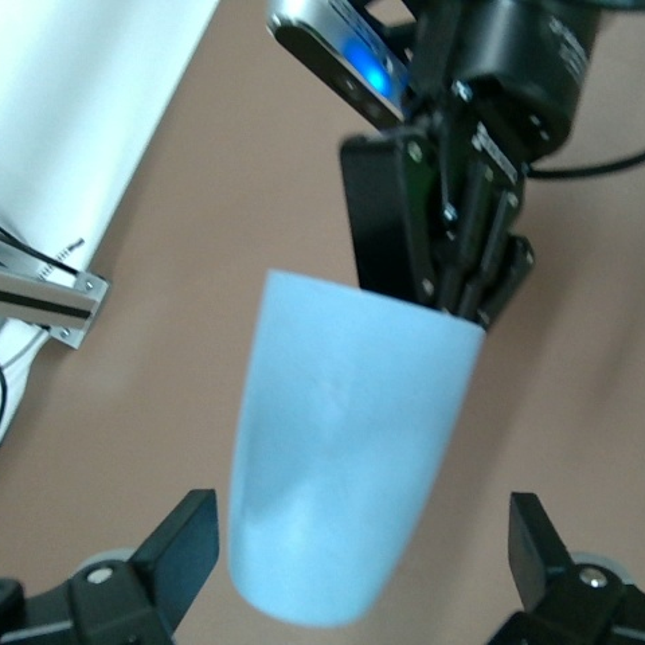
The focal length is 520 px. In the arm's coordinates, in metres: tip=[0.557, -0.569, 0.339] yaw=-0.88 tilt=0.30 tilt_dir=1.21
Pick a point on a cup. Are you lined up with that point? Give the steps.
Cup: pixel (344, 457)
Going straight down, the gripper lands at: (368, 519)
Offset right in the picture ~ -0.006 m
Offset up in the picture ~ 0.021 m
Picture right, in the arm's axes = (cos(yaw), sin(yaw)) = (cos(-0.88), sin(-0.88)) = (0.637, -0.771)
Picture up, in the arm's axes = (-sin(yaw), cos(yaw)) = (0.771, 0.637)
Move = offset right * picture right + offset up * picture up = -0.006 * (0.637, -0.771) + 0.021 * (0.771, 0.637) = (0.012, 0.018) m
Target = tip + move = (0.557, -0.569) + (0.012, 0.018) = (0.569, -0.551) m
Length of the move = sqrt(0.012**2 + 0.018**2) = 0.022 m
Lined up (within 0.02 m)? 0.022 >= 0.02, so no
